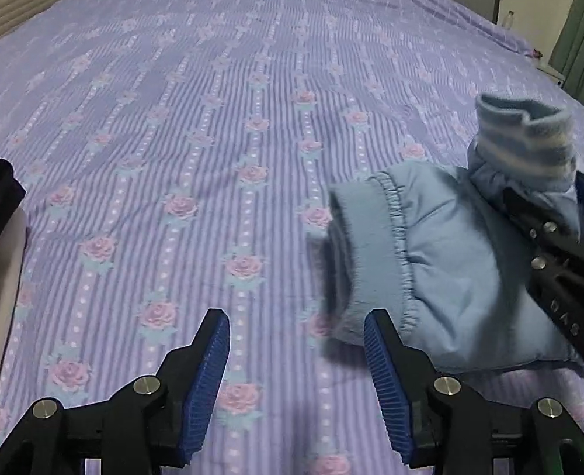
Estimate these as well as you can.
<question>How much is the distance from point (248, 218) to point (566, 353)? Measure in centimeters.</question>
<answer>23.8 cm or so.</answer>
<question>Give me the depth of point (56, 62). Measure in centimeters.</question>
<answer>Estimated at 38.2 cm.</answer>
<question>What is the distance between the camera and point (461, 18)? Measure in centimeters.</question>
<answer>The depth is 106.2 cm.</answer>
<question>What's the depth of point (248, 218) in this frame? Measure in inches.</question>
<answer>It's roughly 9.5 in from the lens.</answer>
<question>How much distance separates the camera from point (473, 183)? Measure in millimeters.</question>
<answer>It's 204 mm away.</answer>
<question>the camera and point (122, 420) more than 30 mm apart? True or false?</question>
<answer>true</answer>
